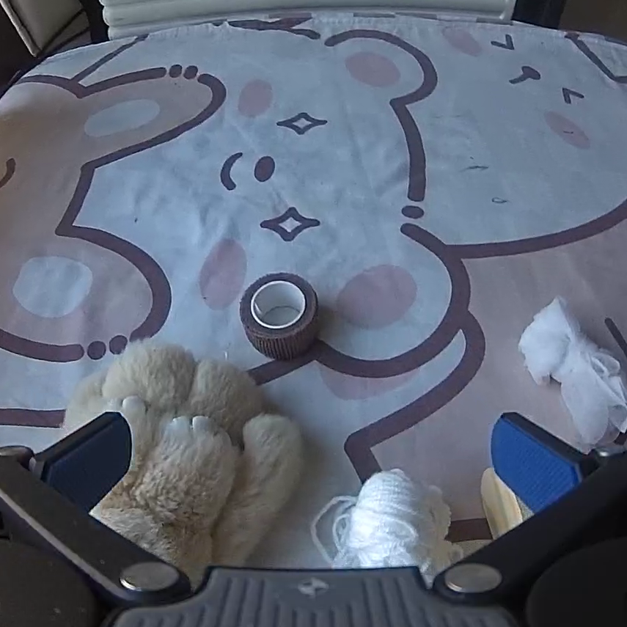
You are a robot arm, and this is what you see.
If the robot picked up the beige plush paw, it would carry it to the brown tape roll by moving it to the right in the frame.
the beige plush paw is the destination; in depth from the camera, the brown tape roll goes closer
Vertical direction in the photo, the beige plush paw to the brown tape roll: up.
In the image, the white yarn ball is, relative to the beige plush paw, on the right.
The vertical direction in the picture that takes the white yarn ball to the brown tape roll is up.
